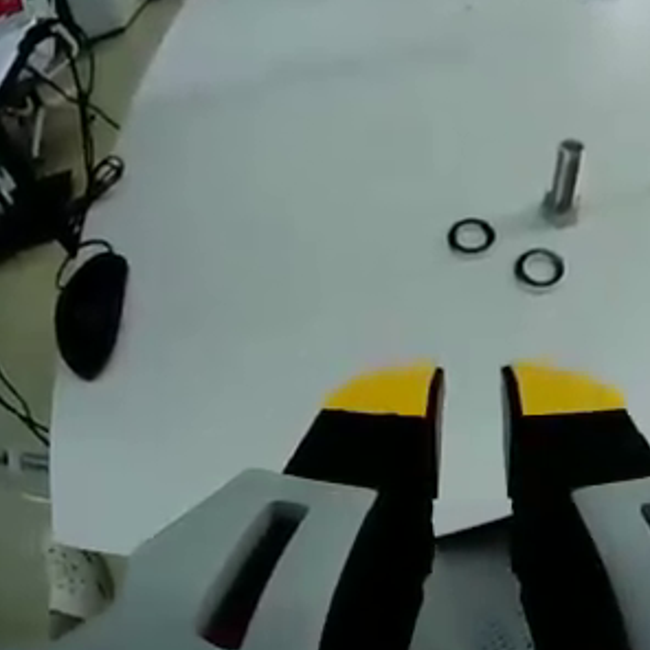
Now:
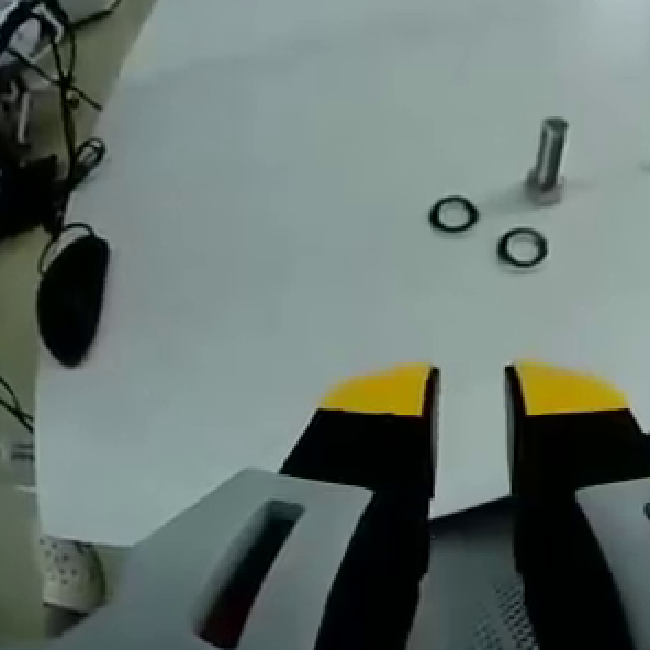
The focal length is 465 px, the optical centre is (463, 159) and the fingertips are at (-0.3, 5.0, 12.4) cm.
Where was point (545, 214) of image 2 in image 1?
[562, 234]
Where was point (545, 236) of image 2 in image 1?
[561, 256]
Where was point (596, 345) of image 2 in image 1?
[609, 364]
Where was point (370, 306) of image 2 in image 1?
[386, 325]
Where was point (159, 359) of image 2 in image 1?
[176, 374]
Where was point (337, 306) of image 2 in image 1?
[353, 324]
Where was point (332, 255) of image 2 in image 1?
[349, 275]
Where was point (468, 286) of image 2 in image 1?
[485, 306]
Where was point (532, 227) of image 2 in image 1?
[548, 248]
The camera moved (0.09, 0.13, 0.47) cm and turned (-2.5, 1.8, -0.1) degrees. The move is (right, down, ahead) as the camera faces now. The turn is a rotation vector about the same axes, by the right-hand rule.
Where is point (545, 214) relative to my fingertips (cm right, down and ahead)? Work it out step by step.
In image 1: (562, 234)
Lens distortion: small
Corrected for the turn = (562, 234) rotated by (2.5, -1.8, 0.1) degrees = (546, 213)
Parallax in x = 546 - 545 = 1 px, too small to triangulate
Depth ~ 34.5 cm
Right of the camera = (x - centre x) * depth / focal length = (545 - 463) * 34.5 / 465 = 6.1 cm
Down from the camera = (y - centre y) * depth / focal length = (214 - 159) * 34.5 / 465 = 4.1 cm
Offset = (right, down, depth) - fingertips = (6.1, 4.1, 34.5) - (-0.3, 5.0, 12.4) = (6.4, -0.9, 22.1) cm
Between the fingers? no
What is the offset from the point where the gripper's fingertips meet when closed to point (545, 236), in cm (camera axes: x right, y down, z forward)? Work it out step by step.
In image 1: (561, 256)
Lens distortion: small
Corrected for the turn = (561, 256) rotated by (2.5, -1.8, 0.1) degrees = (545, 235)
Parallax in y = 235 - 236 = -1 px, too small to triangulate
Depth ~ 33.0 cm
Right of the camera = (x - centre x) * depth / focal length = (545 - 463) * 33.0 / 465 = 5.8 cm
Down from the camera = (y - centre y) * depth / focal length = (236 - 159) * 33.0 / 465 = 5.5 cm
Offset = (right, down, depth) - fingertips = (5.8, 5.5, 33.0) - (-0.3, 5.0, 12.4) = (6.1, 0.5, 20.6) cm
Between the fingers? no
